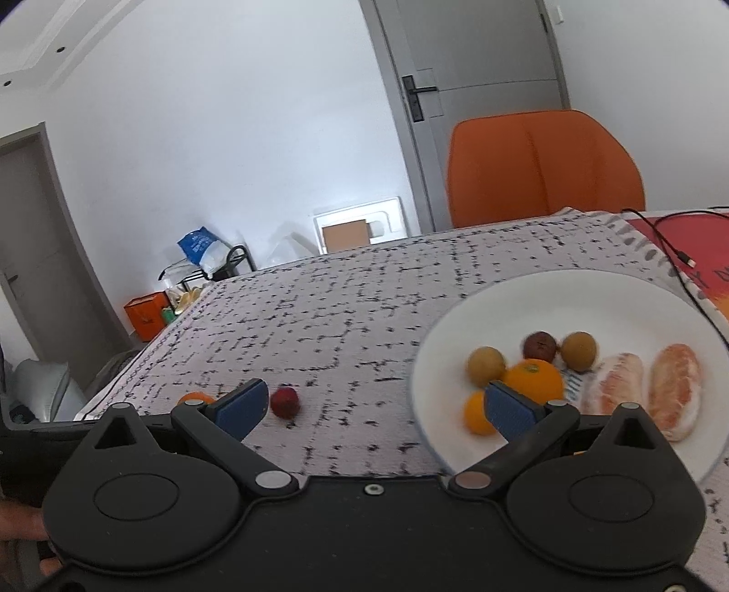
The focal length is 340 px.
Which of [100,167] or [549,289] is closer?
[549,289]

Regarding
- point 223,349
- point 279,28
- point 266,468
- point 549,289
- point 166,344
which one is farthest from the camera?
point 279,28

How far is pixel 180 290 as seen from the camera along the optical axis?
6.449 feet

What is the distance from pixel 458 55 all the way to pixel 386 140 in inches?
22.08

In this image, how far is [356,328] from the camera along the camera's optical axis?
0.316 m

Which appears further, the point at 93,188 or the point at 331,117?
the point at 93,188

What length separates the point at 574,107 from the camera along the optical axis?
1.220 meters

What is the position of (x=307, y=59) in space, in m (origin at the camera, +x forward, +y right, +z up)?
(1.326, -0.325, 1.175)

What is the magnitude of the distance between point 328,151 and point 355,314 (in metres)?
1.462

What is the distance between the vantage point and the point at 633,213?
1.164 feet

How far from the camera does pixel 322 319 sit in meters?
0.347

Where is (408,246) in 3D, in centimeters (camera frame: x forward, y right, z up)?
(47.2, 4.7, 7.7)

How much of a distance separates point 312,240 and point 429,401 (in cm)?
172.8

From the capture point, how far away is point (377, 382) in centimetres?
24.9

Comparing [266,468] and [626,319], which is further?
[626,319]

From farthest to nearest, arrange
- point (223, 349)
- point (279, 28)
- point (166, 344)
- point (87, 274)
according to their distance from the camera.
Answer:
point (87, 274) → point (279, 28) → point (166, 344) → point (223, 349)

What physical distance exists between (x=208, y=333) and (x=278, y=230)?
152.1cm

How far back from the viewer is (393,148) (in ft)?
4.996

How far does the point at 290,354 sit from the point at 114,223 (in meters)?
2.458

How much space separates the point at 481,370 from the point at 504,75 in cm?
161.1

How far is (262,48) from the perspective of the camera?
129.8 cm

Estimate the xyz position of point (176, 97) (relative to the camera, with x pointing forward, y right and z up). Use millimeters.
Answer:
(1442, -1137, 1166)

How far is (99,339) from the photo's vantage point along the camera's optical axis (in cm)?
199.3
